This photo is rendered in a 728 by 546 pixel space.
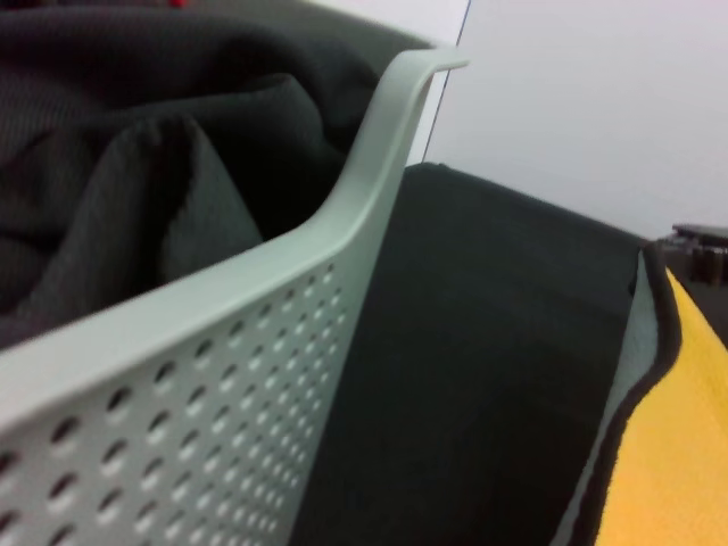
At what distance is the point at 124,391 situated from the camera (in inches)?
4.21

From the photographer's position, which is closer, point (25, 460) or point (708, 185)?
point (25, 460)

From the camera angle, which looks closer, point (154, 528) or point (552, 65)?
point (154, 528)

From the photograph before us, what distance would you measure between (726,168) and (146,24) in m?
0.700

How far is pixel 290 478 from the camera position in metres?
0.214

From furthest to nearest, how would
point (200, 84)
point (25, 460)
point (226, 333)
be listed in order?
1. point (200, 84)
2. point (226, 333)
3. point (25, 460)

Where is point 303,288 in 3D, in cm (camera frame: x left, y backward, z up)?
(1.2, -15.7, -0.3)

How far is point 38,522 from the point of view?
10.2cm

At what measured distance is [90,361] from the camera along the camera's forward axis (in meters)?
0.088

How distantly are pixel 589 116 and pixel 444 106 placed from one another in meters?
0.162

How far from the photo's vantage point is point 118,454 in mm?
114

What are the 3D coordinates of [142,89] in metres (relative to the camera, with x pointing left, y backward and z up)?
(0.050, -0.165, 0.044)

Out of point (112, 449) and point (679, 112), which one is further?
point (679, 112)

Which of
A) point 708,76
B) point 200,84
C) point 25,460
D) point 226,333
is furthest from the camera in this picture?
point 708,76

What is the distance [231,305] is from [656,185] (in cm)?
72.8

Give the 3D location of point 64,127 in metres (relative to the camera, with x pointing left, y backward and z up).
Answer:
(0.065, -0.156, 0.033)

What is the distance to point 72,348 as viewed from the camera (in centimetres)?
8.9

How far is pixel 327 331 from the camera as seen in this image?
0.191 metres

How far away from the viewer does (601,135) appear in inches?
29.60

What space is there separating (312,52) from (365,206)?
50mm

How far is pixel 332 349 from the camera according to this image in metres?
0.205

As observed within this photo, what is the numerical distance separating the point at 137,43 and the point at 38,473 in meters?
0.102
